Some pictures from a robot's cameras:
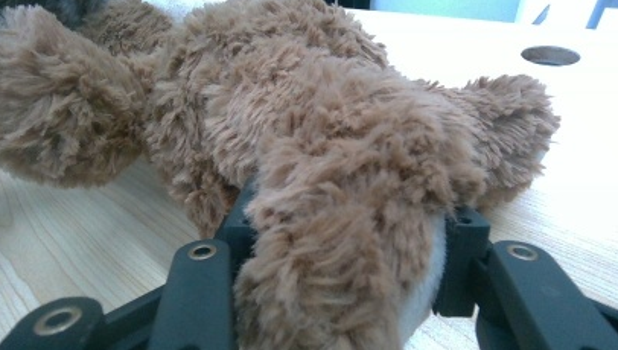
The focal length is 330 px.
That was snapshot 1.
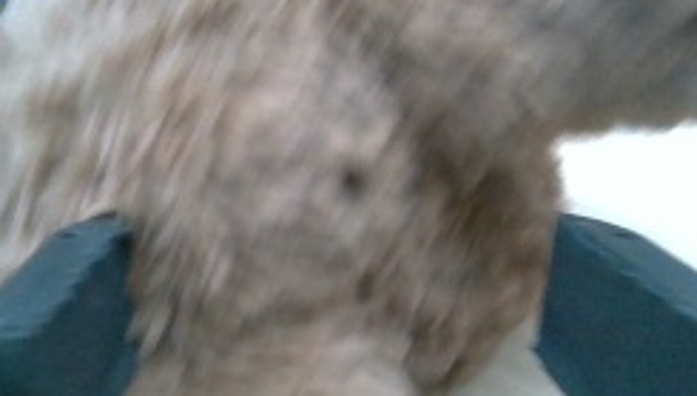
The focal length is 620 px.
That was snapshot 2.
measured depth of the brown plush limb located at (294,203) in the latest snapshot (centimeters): 9
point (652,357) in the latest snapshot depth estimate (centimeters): 8
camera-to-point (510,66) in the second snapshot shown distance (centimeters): 10
